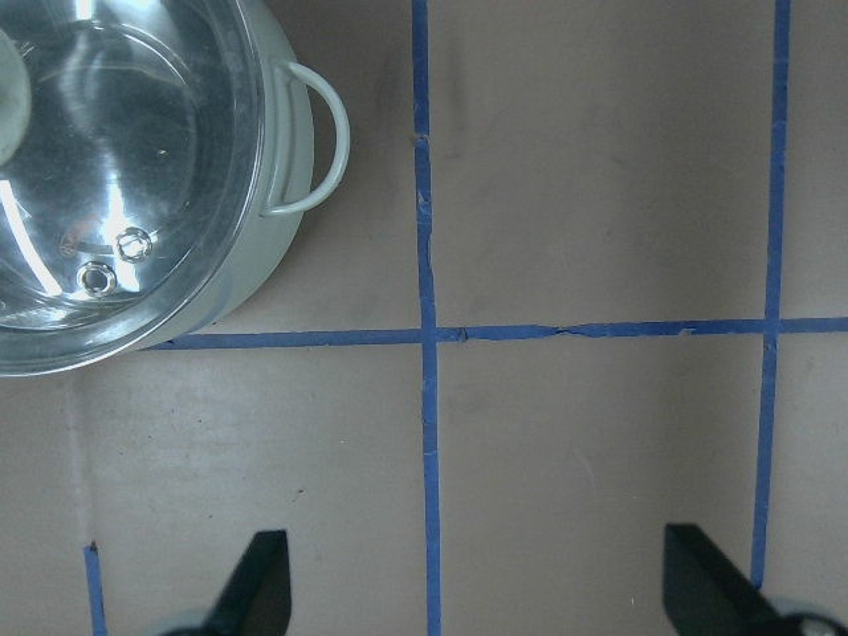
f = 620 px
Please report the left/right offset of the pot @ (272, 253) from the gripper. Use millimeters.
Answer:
Left 95 millimeters
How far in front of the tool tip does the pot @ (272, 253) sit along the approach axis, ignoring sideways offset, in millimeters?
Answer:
Approximately 177 millimeters
